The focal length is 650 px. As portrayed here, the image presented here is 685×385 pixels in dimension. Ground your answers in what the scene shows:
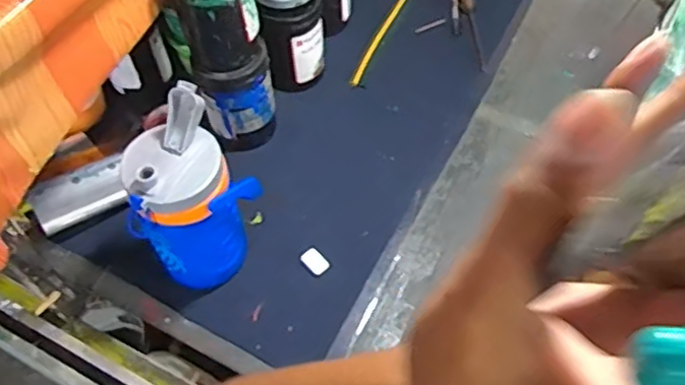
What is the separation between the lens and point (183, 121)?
2.422 feet

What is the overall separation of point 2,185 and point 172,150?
17.8 cm

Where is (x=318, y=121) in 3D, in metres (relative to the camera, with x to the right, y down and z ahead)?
(-0.040, -0.117, 1.062)

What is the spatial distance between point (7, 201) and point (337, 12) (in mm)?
636

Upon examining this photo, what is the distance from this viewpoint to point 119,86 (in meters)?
1.026

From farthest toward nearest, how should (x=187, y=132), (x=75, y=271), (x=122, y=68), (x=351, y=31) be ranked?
(x=351, y=31)
(x=122, y=68)
(x=75, y=271)
(x=187, y=132)

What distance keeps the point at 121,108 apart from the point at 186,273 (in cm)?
35.3

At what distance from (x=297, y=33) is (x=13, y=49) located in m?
0.445

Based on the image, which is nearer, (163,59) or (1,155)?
(1,155)

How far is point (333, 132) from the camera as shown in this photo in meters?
1.060

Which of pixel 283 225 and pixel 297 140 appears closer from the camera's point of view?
pixel 283 225

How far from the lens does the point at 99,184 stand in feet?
3.115

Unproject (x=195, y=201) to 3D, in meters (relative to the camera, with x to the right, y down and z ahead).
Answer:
(-0.166, 0.010, 0.732)

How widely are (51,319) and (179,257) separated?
0.640 feet

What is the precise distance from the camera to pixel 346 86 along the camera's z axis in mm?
1069

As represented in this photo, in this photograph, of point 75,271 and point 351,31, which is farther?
point 351,31

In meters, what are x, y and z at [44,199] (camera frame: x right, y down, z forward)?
(-0.429, 0.010, 0.932)

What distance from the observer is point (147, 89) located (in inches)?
41.19

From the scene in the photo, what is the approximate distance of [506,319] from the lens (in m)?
0.168

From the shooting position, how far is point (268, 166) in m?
1.022

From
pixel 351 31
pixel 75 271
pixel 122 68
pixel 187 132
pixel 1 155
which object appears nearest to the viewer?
pixel 1 155

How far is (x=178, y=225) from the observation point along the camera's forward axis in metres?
0.757

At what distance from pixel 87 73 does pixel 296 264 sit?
36.6cm
